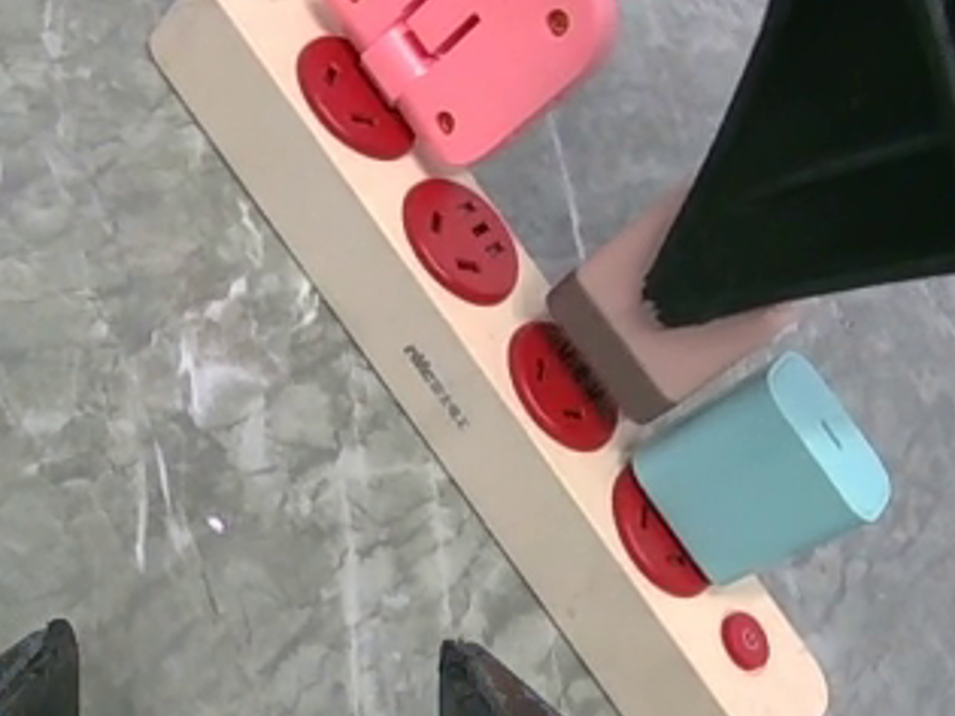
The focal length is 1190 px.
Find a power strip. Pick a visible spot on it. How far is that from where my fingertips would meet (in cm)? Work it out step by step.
Where the fingertips would meet: pixel (254, 661), depth: about 14.9 cm
Power strip: pixel (707, 672), depth: about 29.0 cm
Ahead = object depth - fingertip depth = 29.0 - 14.9 = 14.1 cm
Right of the fingertips: about 10.5 cm
Down from the fingertips: about 1.9 cm
Straight-line distance = sqrt(ahead^2 + right^2 + down^2) = sqrt(14.1^2 + 10.5^2 + 1.9^2) = 17.7 cm
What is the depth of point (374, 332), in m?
0.301
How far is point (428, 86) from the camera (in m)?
0.289
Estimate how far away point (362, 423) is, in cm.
29.8
